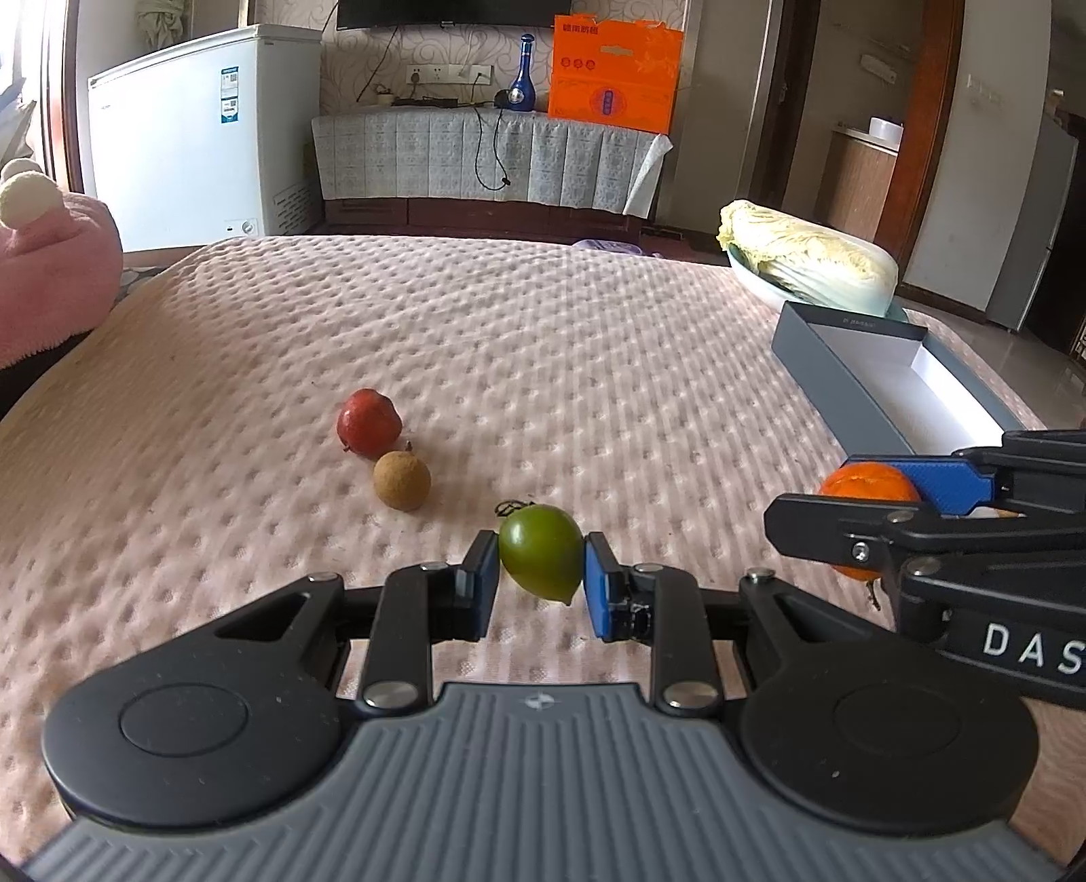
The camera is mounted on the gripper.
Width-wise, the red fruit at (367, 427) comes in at 0.031 metres.
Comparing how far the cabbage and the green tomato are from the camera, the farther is the cabbage.
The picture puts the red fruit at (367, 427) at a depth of 0.225 metres.
